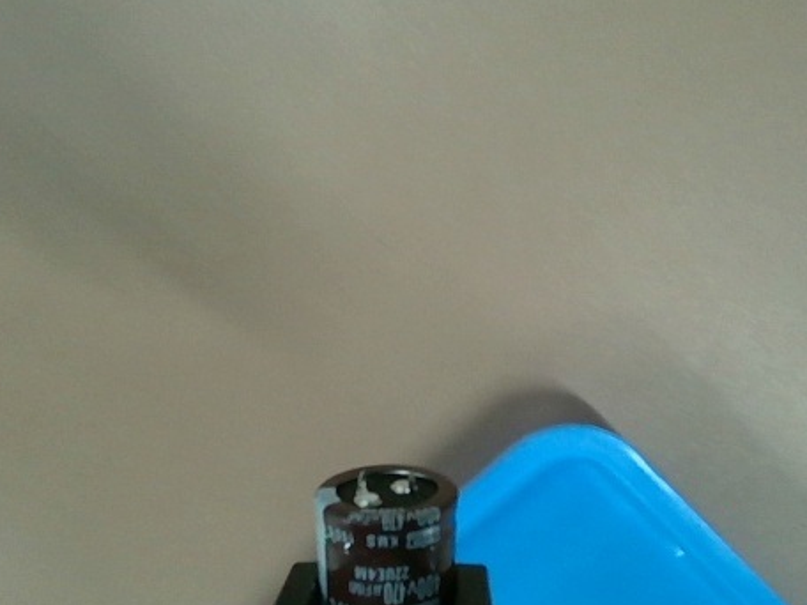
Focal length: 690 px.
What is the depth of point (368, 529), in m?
0.13
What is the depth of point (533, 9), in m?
0.28
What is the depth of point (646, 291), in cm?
30.8
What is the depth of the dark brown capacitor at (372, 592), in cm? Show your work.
Real size ≈ 2.7 cm
Endpoints: (322, 592), (453, 592)
Size in pixels = 453 − 322 = 131 px
Depth = focal length × real size ÷ size in pixels = 690 × 2.7 ÷ 131 = 14.2 cm
